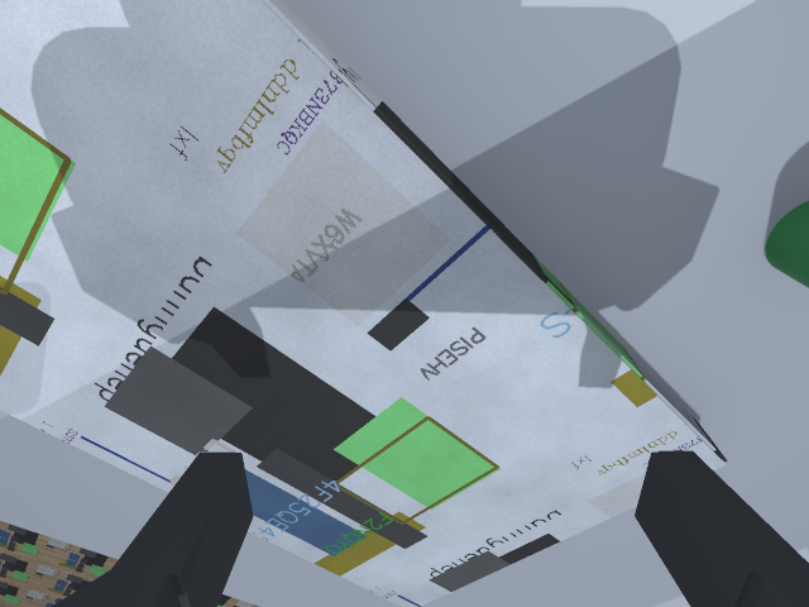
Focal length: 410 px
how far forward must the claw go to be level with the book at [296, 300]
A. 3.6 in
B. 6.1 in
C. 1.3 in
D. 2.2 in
C.
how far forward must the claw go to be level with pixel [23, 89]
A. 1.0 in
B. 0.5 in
A.
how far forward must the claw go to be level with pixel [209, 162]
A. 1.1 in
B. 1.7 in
A.
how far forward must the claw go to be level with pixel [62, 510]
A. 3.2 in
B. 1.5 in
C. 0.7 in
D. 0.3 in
A.
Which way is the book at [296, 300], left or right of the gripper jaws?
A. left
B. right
A.
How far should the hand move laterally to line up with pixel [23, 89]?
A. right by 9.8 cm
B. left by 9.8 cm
B.
